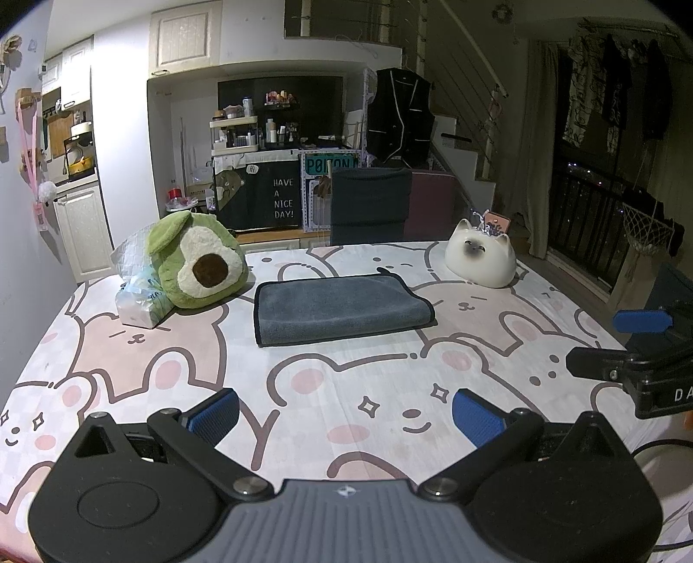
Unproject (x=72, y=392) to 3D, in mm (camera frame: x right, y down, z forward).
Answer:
(-430, 119, 363)

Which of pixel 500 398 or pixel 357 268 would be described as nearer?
pixel 500 398

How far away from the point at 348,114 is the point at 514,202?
1874 mm

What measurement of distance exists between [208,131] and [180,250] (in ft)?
6.95

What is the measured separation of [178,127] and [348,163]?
1352 millimetres

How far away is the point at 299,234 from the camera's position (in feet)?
7.38

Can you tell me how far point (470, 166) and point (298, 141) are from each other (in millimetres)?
1312

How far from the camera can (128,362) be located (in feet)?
1.42

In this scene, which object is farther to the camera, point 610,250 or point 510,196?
point 510,196

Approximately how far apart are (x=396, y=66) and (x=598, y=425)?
7.607 feet

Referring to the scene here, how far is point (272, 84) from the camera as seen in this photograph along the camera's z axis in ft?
6.17

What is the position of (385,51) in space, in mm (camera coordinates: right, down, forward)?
(259, -1717, 1568)

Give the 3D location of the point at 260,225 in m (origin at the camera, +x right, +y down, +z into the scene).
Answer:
(-0.610, -0.653, 2.210)

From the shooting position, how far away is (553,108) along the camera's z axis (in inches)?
79.15

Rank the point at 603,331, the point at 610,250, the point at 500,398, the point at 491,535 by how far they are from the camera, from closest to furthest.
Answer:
the point at 491,535, the point at 500,398, the point at 603,331, the point at 610,250

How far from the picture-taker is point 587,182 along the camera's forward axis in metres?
2.06

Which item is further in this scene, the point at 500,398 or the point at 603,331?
the point at 603,331

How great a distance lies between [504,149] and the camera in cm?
251.1

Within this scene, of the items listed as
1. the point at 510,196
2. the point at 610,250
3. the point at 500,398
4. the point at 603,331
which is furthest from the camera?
the point at 510,196

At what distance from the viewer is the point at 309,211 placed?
2174 mm

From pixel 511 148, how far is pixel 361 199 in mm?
2218

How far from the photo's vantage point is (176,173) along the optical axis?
2089 mm

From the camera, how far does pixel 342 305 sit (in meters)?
0.56
